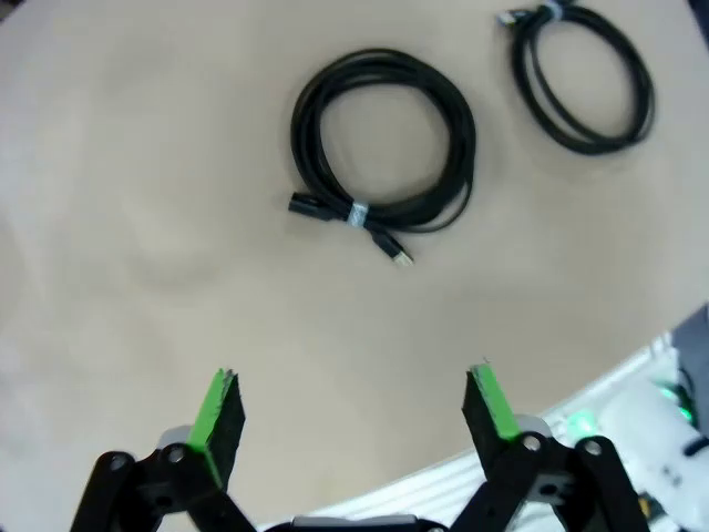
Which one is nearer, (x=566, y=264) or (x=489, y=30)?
(x=489, y=30)

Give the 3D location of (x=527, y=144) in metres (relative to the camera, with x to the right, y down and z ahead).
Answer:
(0.142, -0.105, 0.295)

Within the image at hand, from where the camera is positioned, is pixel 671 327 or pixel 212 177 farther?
pixel 671 327

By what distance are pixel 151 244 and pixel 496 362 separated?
12.15 inches

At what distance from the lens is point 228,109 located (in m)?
0.277

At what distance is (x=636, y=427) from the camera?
447mm

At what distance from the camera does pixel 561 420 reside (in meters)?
0.516

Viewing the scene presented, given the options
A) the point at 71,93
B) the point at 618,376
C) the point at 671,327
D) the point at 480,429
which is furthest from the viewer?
the point at 618,376

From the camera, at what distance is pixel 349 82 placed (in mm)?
275

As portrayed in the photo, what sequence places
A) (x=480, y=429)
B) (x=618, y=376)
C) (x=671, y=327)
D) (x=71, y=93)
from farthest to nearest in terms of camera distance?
1. (x=618, y=376)
2. (x=671, y=327)
3. (x=71, y=93)
4. (x=480, y=429)

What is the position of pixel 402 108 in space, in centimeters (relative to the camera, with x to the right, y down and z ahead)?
(3.7, -12.5, 28.5)

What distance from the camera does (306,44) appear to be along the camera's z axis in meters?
0.270

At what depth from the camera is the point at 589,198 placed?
0.308 m

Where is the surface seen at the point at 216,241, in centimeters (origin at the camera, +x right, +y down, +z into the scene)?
(-10.6, -2.5, 29.8)

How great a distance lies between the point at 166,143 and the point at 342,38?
15.8 cm

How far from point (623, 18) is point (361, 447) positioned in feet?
1.607

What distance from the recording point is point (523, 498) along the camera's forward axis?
0.074 metres

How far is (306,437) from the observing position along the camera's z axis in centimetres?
33.9

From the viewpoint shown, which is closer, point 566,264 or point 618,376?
point 566,264

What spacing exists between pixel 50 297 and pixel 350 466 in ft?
1.064

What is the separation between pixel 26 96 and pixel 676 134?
2.091 feet

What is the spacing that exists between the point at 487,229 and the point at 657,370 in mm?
475

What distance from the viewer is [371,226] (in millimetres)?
292
